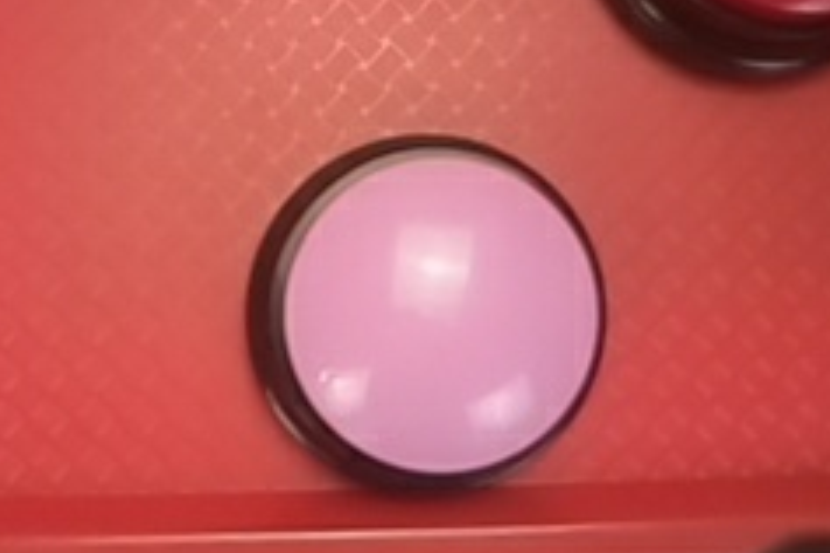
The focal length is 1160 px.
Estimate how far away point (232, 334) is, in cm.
28.5
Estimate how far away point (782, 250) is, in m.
0.29
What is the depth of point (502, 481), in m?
0.28
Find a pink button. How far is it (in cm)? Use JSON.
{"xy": [436, 313], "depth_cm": 25.3}
